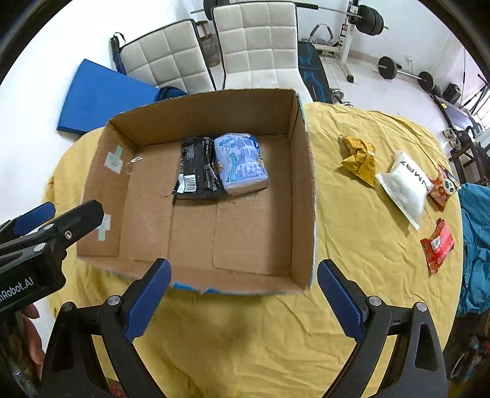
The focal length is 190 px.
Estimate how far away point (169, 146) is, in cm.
34.3
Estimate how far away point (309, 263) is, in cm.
16.8
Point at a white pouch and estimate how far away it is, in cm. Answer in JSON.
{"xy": [404, 186], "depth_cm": 24.1}
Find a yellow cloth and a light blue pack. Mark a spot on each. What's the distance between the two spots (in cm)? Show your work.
Yellow cloth: pixel (352, 230), depth ≈ 27.3 cm
Light blue pack: pixel (240, 162), depth ≈ 27.0 cm
Gap in the image plane ≈ 21.0 cm
Depth gap = 27.3 − 27.0 = 0.3 cm
Total distance = √(gap in the image plane² + depth gap²) = √(21.0² + 0.3²) = 21.0 cm
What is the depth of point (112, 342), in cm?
4.2
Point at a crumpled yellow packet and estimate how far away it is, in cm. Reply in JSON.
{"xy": [360, 159], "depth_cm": 26.7}
